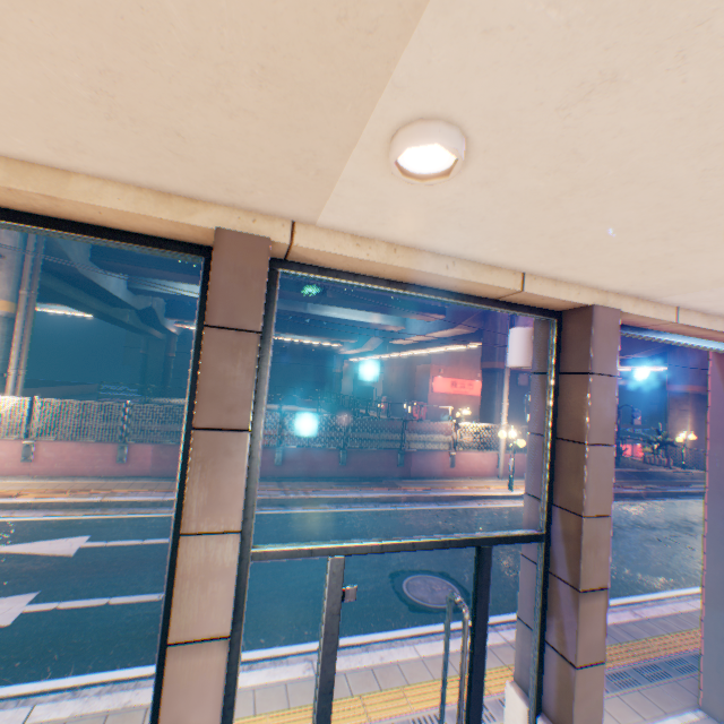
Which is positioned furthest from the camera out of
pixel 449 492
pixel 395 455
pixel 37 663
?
pixel 395 455

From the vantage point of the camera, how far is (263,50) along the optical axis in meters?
1.08

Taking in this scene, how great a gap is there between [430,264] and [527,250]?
626mm

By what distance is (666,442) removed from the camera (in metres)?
21.3

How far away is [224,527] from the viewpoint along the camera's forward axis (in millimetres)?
2014

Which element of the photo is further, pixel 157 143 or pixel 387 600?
pixel 387 600

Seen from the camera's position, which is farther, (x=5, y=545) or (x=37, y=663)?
(x=5, y=545)

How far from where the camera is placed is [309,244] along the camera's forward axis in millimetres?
2252

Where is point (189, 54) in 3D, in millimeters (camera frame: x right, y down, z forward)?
(-530, -944, 1112)

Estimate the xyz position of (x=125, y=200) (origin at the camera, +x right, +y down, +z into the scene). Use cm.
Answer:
(-127, -86, 194)

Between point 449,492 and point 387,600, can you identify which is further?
point 449,492

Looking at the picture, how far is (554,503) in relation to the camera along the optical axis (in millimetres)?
3100

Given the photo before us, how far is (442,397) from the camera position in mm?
35938

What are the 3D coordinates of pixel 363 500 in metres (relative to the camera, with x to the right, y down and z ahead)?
(0.05, 4.30, 11.23)

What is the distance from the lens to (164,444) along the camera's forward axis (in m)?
11.5

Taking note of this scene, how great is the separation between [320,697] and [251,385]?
2198 mm

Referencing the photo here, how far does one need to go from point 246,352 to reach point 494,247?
5.58 ft

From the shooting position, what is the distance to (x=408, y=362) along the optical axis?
132 ft

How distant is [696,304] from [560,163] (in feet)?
9.20

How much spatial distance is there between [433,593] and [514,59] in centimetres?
753

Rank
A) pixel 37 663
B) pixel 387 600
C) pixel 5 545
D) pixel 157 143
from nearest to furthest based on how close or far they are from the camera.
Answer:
pixel 157 143, pixel 37 663, pixel 387 600, pixel 5 545

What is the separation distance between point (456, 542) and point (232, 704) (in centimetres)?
180

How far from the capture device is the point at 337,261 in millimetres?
2455
